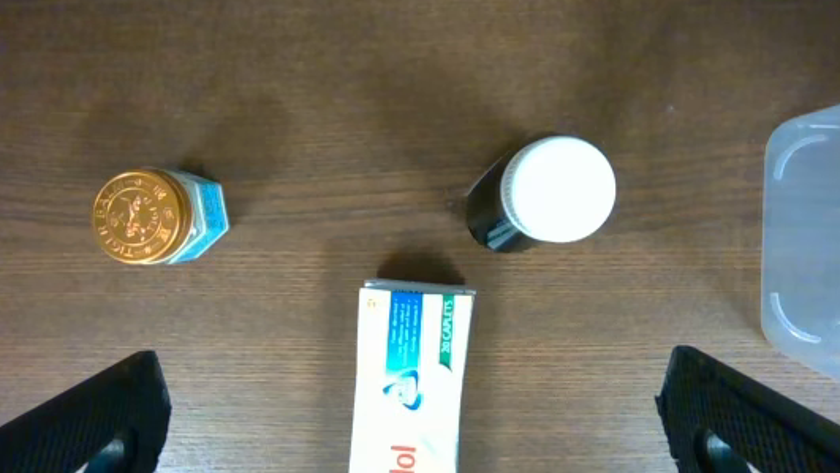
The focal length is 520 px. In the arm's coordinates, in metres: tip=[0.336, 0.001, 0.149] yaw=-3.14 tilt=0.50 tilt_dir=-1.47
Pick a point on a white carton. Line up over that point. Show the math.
White carton: pixel (412, 314)
Where the gripper would land: (433, 284)
Offset right in the image ≈ -0.009 m
Offset up in the image ≈ -0.012 m
Image right, in the arm's axes = (cos(yaw), sin(yaw)) = (cos(-3.14), sin(-3.14)) = (-1.000, -0.002)
Image up, in the arm's axes = (-sin(yaw), cos(yaw)) = (0.002, -1.000)
Move = offset right · image right + offset up · image up = -0.009 · (-1.000, -0.002) + (-0.012) · (0.002, -1.000) = (0.009, 0.012) m
Target = tip + move = (0.336, 0.001) + (0.009, 0.012) = (0.345, 0.013) m
Length of the move = √(0.009² + 0.012²) = 0.015 m
Lined up before the move (within 0.02 m)? 0.015 < 0.02, so yes
